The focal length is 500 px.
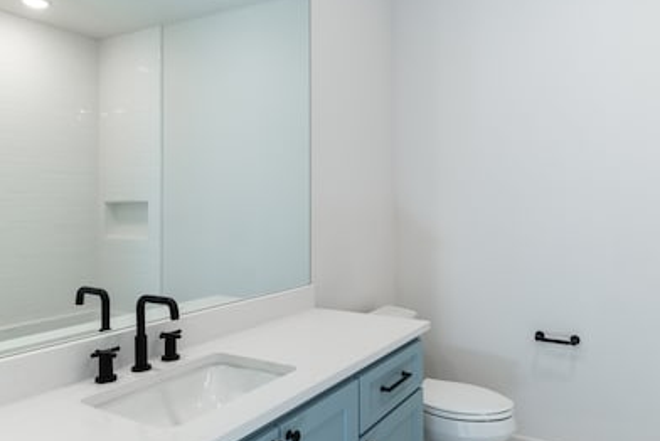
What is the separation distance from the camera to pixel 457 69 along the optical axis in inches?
104

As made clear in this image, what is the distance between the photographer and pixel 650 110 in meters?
2.16

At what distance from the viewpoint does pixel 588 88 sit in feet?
7.53

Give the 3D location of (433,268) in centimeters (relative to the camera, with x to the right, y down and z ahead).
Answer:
(58, 27, 273)

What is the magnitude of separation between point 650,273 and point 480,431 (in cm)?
105

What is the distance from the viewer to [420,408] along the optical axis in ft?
5.99

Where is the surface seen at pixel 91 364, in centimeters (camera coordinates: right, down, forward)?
(-61, 37, 133)

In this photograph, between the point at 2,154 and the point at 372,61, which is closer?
the point at 2,154

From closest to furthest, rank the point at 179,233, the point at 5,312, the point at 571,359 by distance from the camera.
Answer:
the point at 5,312 < the point at 179,233 < the point at 571,359

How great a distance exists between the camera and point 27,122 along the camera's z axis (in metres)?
1.36

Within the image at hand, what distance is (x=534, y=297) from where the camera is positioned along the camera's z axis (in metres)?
2.44

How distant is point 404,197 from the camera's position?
2.82m

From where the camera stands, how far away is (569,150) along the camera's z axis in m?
2.34

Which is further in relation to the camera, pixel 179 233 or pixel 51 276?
pixel 179 233

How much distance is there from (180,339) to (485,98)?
1889 millimetres

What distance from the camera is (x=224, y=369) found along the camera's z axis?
1512mm

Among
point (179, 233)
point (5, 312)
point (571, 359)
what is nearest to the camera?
point (5, 312)

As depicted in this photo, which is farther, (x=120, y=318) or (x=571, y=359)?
(x=571, y=359)

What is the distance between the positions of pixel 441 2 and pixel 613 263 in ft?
5.26

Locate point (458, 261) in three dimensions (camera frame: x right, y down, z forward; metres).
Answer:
(0.70, 0.22, 2.65)

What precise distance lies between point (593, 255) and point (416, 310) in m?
0.97

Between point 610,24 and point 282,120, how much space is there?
1.57 m

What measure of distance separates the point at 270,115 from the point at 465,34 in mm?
1223
